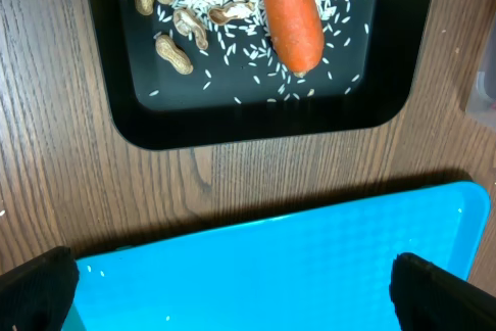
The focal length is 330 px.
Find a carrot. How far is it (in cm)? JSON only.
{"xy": [291, 7], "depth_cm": 18.6}
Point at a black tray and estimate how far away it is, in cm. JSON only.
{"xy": [191, 116], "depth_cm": 22.9}
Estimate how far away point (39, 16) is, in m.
0.190
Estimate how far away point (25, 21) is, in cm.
19.0
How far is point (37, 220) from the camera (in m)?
0.249
